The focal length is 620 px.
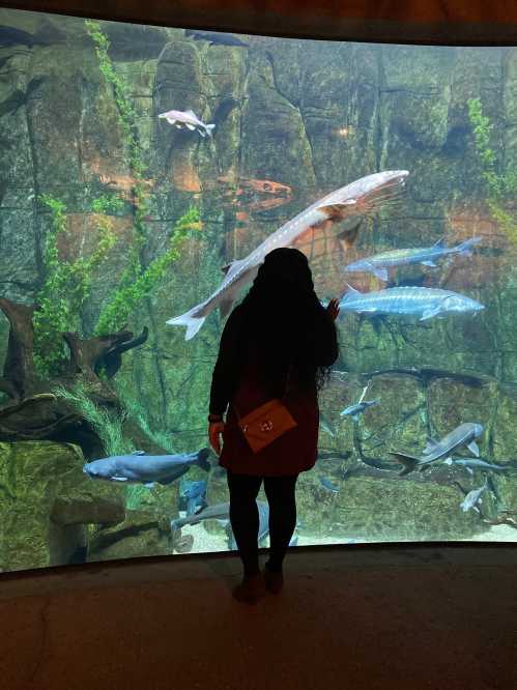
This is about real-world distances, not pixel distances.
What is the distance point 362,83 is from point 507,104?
2.50m

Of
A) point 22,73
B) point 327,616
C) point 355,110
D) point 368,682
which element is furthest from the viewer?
point 355,110

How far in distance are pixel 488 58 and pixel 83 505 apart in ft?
32.3

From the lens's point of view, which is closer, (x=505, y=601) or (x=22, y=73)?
(x=505, y=601)

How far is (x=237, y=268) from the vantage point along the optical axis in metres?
4.55

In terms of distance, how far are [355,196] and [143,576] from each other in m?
2.63

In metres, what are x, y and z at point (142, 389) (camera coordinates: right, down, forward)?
(-1.68, 0.64, 8.95)

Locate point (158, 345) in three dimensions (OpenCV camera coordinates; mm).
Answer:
(-1474, 8, 9047)

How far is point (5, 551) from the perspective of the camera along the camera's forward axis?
5.41 meters

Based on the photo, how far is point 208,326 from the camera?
9.38 metres

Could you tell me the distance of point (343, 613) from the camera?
2178 millimetres

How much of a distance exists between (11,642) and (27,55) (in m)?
8.42

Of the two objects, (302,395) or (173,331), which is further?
(173,331)

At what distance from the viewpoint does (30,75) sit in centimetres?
834

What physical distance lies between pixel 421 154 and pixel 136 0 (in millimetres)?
8901

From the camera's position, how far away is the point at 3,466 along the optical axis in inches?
218

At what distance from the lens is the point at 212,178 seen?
363 inches

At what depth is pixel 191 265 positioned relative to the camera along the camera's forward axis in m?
9.12

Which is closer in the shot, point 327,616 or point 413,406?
point 327,616

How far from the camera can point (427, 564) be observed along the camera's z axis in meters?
2.67

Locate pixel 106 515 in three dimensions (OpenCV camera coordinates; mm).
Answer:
(-1190, 1332, 4820)

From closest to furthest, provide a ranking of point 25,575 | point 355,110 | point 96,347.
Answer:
point 25,575
point 96,347
point 355,110

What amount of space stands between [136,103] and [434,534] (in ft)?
24.7
